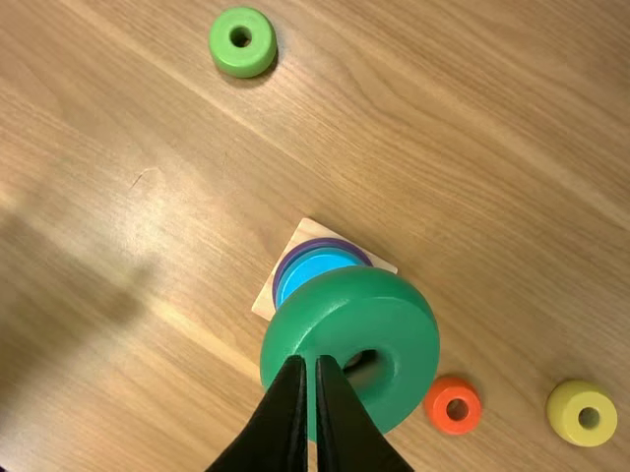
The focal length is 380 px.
How far is the spot at (386,309) from me, looking through this camera?
10.4 centimetres
Find the distance between the spot at (227,66) and the spot at (174,223).
13.1 centimetres
How far is the spot at (386,309) to the spot at (596,131)?
32.0 centimetres
